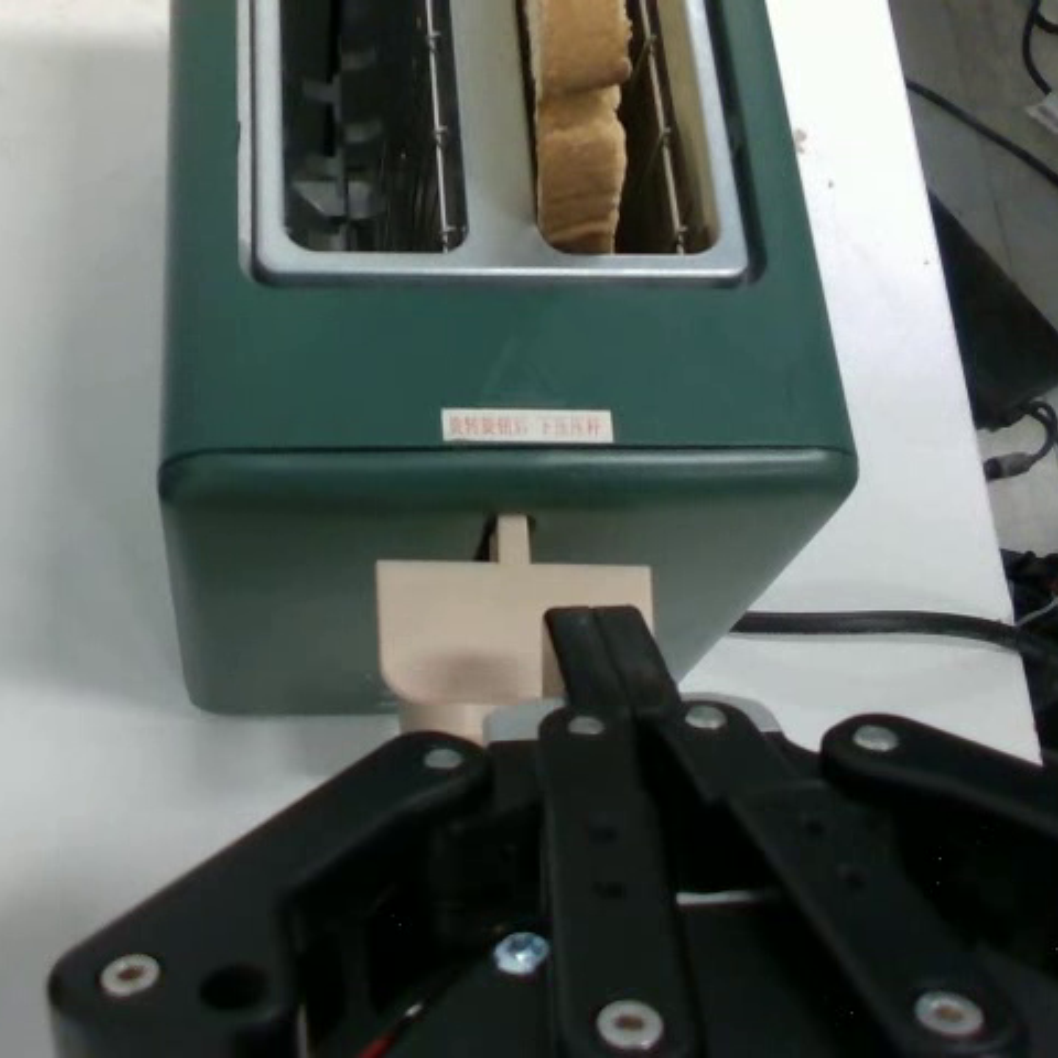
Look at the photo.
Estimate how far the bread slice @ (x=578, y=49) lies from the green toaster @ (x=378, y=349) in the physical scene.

60 mm.

